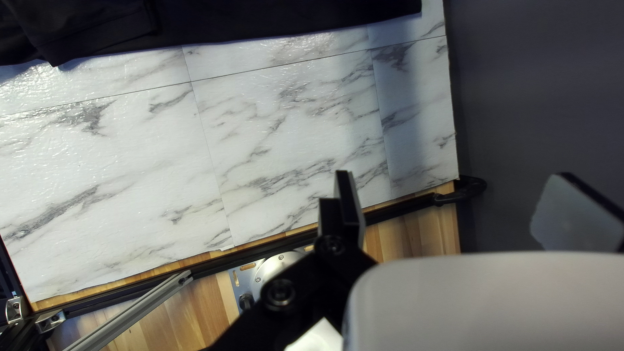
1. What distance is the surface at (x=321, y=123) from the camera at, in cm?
Approximately 58.7 cm.
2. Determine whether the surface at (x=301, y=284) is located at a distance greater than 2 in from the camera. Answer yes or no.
Yes.
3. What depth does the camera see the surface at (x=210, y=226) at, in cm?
Approximately 56.3 cm.
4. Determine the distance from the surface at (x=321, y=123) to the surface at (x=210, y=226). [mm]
Approximately 253 mm.
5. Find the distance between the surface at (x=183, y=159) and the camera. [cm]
Approximately 53.4 cm.
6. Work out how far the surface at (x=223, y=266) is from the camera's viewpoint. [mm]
Approximately 569 mm.
